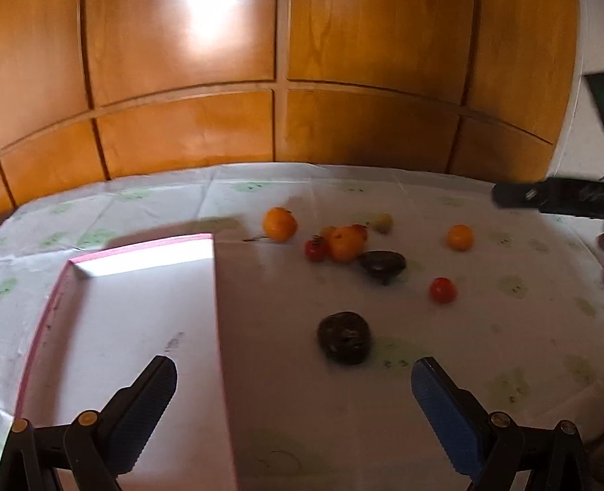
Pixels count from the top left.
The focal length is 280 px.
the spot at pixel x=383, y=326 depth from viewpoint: 0.244 m
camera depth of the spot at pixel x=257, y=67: 0.423 m
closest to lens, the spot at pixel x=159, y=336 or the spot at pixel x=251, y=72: The spot at pixel x=159, y=336
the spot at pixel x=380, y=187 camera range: 0.472 m
